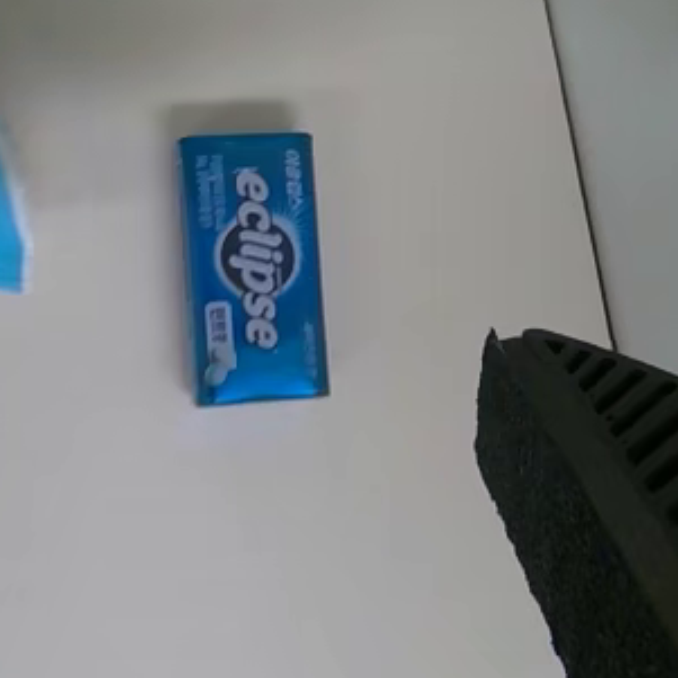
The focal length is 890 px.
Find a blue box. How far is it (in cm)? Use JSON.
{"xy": [248, 185], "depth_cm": 24.6}
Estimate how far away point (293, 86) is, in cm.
26.7
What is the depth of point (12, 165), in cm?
21.3
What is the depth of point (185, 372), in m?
0.26
